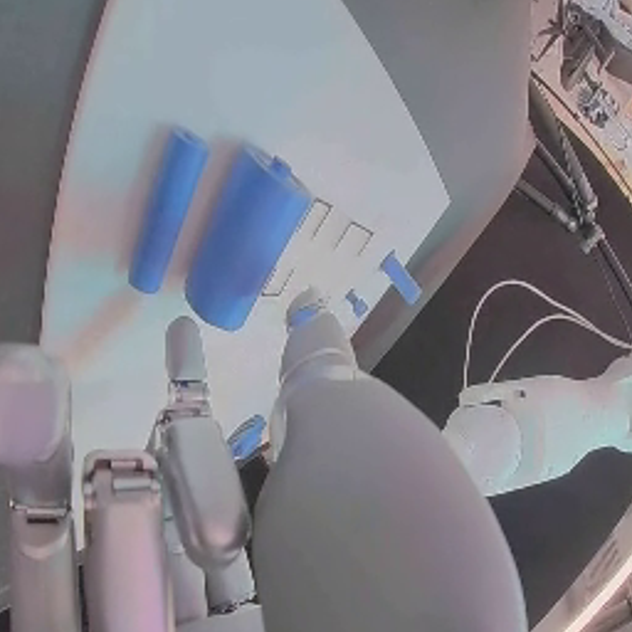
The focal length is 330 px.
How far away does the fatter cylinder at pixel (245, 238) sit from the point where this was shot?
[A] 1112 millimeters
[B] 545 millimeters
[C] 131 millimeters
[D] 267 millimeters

C

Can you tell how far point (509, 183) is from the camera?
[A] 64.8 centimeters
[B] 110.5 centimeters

A

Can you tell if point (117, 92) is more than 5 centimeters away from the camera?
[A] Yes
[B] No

A

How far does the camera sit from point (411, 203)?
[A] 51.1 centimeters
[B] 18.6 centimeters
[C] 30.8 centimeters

C

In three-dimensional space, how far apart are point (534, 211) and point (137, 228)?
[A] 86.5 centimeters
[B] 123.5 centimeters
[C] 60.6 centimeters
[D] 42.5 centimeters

A

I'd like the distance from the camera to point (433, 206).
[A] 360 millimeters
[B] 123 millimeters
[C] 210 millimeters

A

